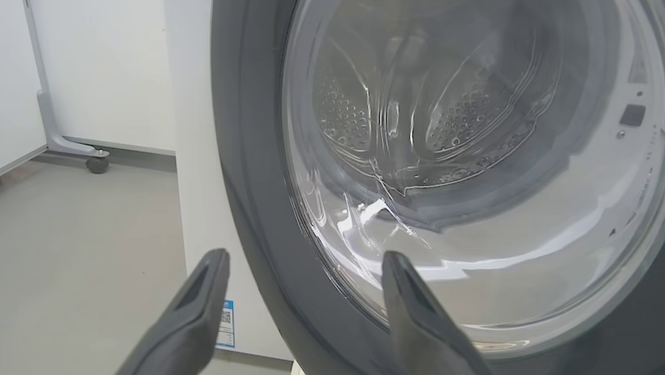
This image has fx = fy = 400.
Q1. Estimate how far the spot at pixel <432, 343> lies from the spot at pixel <94, 120> in the physical scene.
A: 75.6 centimetres B: 120.5 centimetres C: 192.3 centimetres
A1. B

Q2. Estimate how far the spot at pixel <541, 85> lies from the spot at pixel <487, 63> in the physical scene.
A: 5.9 centimetres B: 11.9 centimetres
A2. A

Q3. Estimate how far the spot at pixel <57, 321> lies from the spot at pixel <496, 212> in the physical scene.
A: 70.5 centimetres B: 145.1 centimetres
A3. A

Q4. Compared with the spot at pixel <57, 321>, is the spot at pixel <496, 212> closer to the camera?
A: Yes B: No
A4. A

